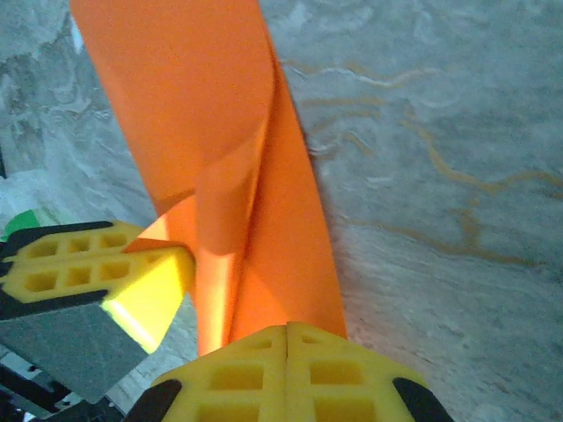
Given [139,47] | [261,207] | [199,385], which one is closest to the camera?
[199,385]

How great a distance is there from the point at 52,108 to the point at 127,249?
0.501 feet

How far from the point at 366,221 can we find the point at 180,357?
0.156m

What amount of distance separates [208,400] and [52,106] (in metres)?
0.240

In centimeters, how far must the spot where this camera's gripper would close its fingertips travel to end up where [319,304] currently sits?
1.7

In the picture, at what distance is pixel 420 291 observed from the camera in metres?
0.082

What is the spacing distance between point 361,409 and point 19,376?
5.22 inches

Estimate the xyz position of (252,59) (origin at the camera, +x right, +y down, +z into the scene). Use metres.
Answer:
(-0.008, -0.043, 0.097)

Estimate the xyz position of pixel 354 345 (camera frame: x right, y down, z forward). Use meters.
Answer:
(0.016, 0.030, 0.077)

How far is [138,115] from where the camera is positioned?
0.149 m

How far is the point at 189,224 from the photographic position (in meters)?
0.132

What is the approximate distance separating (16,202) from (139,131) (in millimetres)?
369

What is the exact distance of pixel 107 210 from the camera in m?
0.208

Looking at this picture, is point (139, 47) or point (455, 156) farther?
point (139, 47)

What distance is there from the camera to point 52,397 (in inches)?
5.48

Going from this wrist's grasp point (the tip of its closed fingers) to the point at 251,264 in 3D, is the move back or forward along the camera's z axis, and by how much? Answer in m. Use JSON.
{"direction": "forward", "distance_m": 0.026}

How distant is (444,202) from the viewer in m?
0.072

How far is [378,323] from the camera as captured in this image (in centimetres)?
9.3

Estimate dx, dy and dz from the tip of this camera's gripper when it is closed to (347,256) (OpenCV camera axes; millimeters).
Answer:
(16, -23, 0)

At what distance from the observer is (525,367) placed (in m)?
0.070

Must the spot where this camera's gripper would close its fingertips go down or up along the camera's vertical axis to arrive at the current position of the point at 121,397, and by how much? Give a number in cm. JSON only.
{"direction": "down", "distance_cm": 14.2}

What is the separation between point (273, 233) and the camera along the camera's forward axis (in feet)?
0.358

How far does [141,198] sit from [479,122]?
15.3 cm

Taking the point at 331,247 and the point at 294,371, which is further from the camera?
the point at 331,247

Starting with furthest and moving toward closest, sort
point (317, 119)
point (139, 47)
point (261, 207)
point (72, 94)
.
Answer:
1. point (72, 94)
2. point (139, 47)
3. point (261, 207)
4. point (317, 119)

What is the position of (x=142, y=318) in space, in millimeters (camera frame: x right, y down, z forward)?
(-51, 39, 125)
